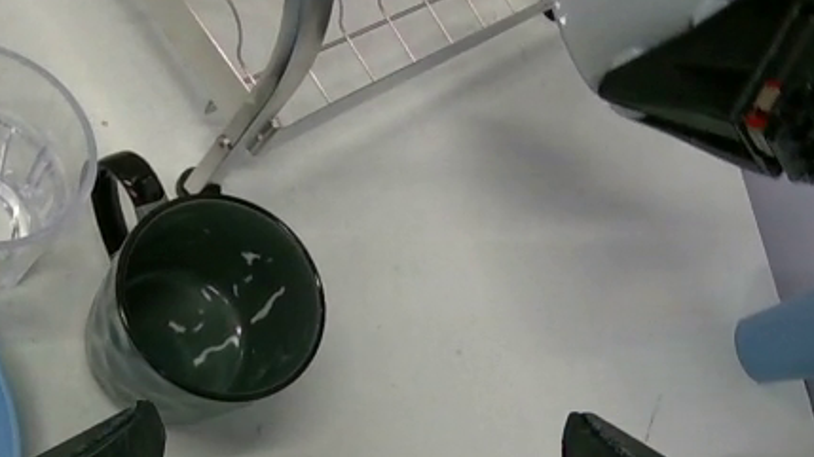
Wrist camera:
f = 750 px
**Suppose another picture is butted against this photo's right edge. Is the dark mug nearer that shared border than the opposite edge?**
no

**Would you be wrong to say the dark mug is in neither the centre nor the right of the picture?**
no

